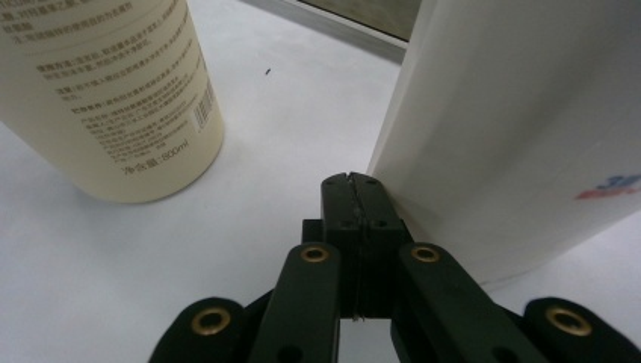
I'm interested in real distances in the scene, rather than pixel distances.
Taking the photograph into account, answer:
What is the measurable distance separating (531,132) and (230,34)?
21.0cm

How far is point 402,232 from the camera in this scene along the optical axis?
78mm

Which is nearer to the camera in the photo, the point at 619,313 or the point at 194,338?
the point at 194,338

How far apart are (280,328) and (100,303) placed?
117mm

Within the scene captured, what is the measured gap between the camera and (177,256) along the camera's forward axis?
142 millimetres

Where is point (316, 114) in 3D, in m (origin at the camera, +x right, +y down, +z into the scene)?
(-0.002, -0.038, 0.189)

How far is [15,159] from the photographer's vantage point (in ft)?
0.549

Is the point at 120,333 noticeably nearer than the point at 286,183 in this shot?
Yes

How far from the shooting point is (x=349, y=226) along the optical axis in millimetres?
81

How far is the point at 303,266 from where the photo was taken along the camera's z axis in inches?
2.65

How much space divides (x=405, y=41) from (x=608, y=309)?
0.591ft

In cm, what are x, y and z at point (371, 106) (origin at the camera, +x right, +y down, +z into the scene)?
(3.0, -4.4, 19.3)

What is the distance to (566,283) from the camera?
0.141 meters

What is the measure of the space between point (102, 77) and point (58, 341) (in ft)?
0.331

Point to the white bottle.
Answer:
[513,129]

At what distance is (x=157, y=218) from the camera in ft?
0.497

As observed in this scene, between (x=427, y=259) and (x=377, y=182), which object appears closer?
(x=427, y=259)

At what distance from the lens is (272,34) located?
0.749 feet
